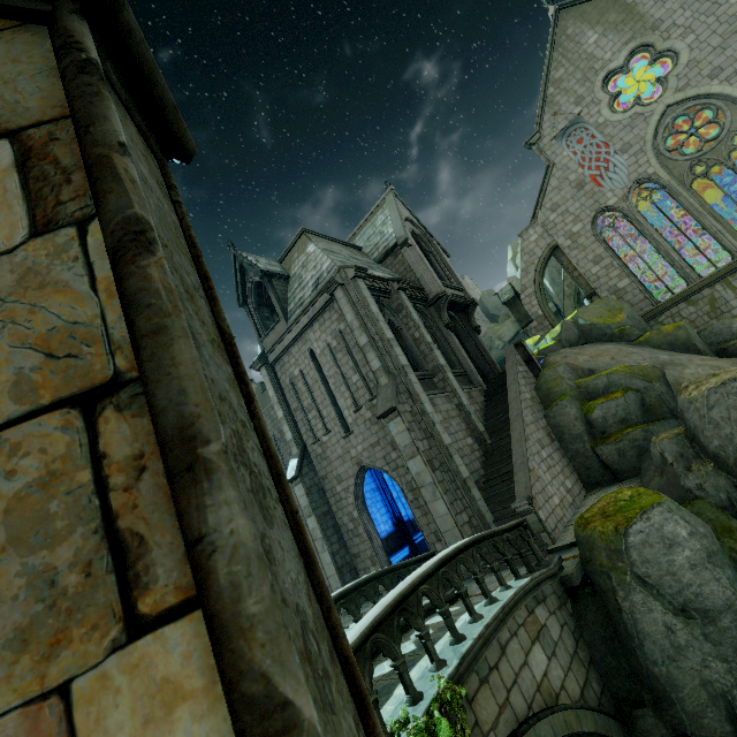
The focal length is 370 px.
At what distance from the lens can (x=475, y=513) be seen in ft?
40.9

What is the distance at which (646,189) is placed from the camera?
21891 mm

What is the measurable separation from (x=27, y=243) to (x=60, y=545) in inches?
28.0

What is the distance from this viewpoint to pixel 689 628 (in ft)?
23.3

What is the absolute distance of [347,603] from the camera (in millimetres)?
8484

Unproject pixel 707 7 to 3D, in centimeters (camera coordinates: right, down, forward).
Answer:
(1828, -1946, 1986)

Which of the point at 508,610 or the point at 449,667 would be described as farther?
the point at 508,610

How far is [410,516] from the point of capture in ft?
66.8

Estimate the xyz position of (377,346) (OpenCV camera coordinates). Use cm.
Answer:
(35, -91, 1485)

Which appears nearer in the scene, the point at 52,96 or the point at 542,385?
the point at 52,96

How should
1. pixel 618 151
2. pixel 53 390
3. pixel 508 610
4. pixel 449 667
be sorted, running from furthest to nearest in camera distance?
pixel 618 151 → pixel 508 610 → pixel 449 667 → pixel 53 390

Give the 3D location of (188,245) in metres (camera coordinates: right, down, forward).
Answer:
(-0.71, -0.49, 1.46)

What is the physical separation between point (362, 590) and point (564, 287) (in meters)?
34.9

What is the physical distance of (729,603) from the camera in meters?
7.12

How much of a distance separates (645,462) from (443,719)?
37.7ft

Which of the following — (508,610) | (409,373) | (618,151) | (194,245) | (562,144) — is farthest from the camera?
(562,144)

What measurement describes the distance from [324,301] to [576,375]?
39.7ft

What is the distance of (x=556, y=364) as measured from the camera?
56.7ft

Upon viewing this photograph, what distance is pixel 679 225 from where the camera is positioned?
48.3 meters

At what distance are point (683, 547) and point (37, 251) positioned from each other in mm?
10675

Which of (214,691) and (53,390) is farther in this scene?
(53,390)

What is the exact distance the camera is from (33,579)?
0.63 metres

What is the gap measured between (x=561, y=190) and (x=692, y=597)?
24725 millimetres
